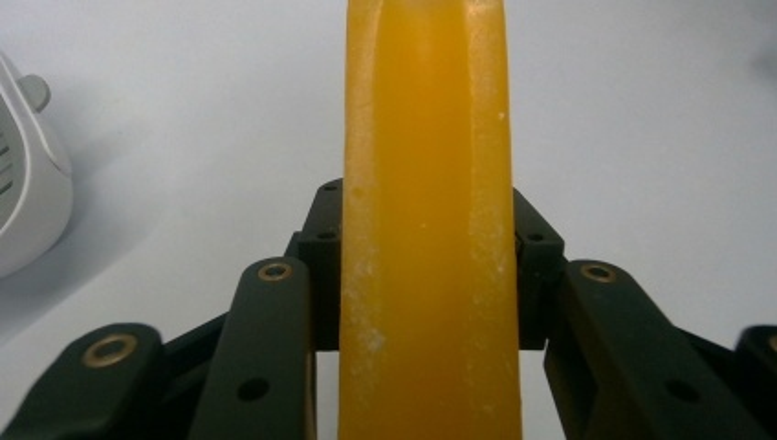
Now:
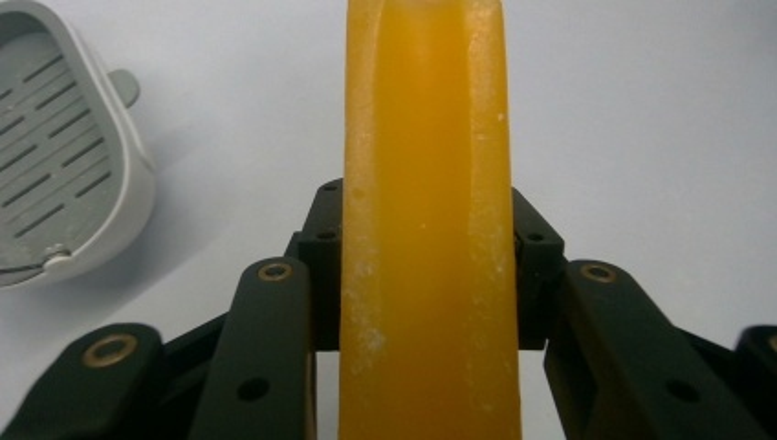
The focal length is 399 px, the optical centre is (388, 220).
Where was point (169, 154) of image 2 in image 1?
[97, 160]
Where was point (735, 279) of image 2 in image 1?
[670, 249]
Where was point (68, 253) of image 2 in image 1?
out of view
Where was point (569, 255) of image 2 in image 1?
hidden
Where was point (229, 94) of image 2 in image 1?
[158, 98]
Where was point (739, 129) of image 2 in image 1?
[669, 103]
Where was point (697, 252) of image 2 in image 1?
[631, 224]
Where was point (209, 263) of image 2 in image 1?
[137, 263]
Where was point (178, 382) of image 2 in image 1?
on the gripper
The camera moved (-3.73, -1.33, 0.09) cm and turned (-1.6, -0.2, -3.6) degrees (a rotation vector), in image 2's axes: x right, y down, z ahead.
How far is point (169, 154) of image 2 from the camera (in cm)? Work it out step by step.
In image 1: (97, 160)
Lens distortion: small
Without the rotation = (97, 160) rotated by (1.6, 0.2, 3.6) degrees = (102, 131)
Disparity in x = 102 − 169 = -67 px
Pixels from centre = 102 − 388 = -286 px
Depth = (focal length × move right − pixels from centre × move ahead) ÷ disparity = (399 × (-3.73) − (-286) × 0.09) ÷ (-67) = (-1488.27 − (-25.74)) ÷ (-67) = -1462.53 ÷ (-67) = 21.8 cm
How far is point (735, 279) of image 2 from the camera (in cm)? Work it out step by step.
In image 1: (670, 249)
Lens distortion: small
Without the rotation = (670, 249) rotated by (1.6, 0.2, 3.6) degrees = (669, 256)
Disparity in x = 669 − 735 = -66 px
Pixels from centre = 669 − 388 = 281 px
Depth = (focal length × move right − pixels from centre × move ahead) ÷ disparity = (399 × (-3.73) − 281 × 0.09) ÷ (-66) = (-1488.27 − 25.29) ÷ (-66) = -1513.56 ÷ (-66) = 22.9 cm
